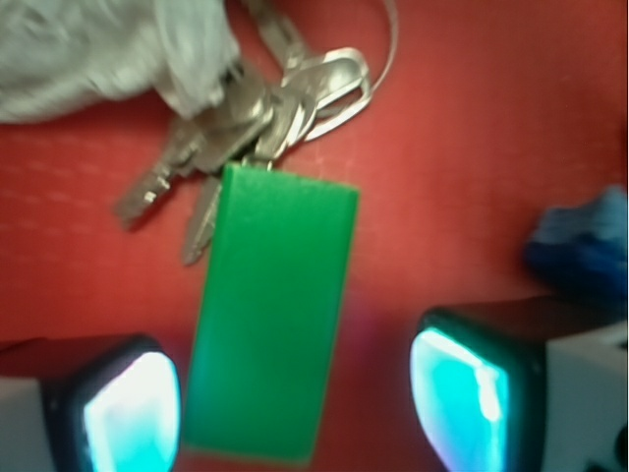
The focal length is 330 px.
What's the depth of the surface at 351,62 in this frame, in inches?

3.4 in.

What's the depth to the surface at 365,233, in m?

0.086 m.

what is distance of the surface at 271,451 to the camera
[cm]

6.6 cm.

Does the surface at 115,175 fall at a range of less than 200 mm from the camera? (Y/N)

Y.

